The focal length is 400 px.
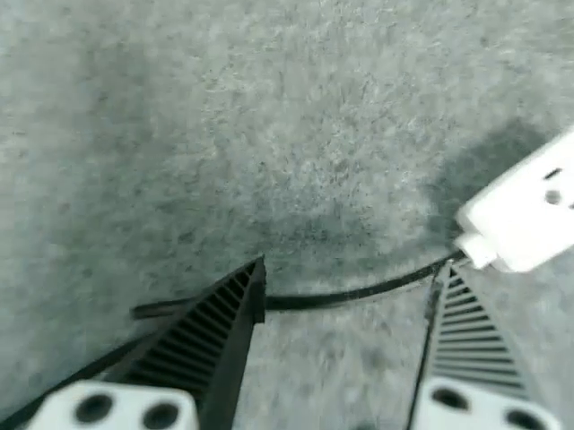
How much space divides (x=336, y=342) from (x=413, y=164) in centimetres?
8.6

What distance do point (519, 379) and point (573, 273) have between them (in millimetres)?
82

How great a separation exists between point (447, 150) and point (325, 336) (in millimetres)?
97

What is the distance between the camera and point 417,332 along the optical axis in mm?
164

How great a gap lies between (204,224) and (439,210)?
0.12 meters

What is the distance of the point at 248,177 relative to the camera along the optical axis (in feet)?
0.71

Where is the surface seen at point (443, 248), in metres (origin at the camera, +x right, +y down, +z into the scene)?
(0.064, 0.014, 0.166)

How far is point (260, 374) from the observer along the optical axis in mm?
198

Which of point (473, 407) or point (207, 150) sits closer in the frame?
point (473, 407)

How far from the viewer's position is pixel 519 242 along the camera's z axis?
0.15 meters

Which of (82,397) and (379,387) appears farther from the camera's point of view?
(379,387)

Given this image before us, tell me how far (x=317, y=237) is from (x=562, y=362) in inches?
4.17

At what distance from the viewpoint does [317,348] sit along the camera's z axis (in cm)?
18.6

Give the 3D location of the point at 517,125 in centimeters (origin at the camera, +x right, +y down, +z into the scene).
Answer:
(9.0, -3.4, 15.9)

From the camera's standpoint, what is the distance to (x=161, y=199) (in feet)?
0.74

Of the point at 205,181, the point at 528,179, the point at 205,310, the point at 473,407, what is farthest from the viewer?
the point at 205,181

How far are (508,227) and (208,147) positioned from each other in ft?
0.50

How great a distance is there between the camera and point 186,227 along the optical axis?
219 mm

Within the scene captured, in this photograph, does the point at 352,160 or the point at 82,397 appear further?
the point at 352,160

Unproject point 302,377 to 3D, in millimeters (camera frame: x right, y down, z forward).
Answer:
(7, 76, 187)

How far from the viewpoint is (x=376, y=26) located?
0.645 ft

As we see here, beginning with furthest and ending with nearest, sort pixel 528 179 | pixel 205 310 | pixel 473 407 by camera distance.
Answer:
1. pixel 528 179
2. pixel 205 310
3. pixel 473 407

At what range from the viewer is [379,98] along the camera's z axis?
19.0cm
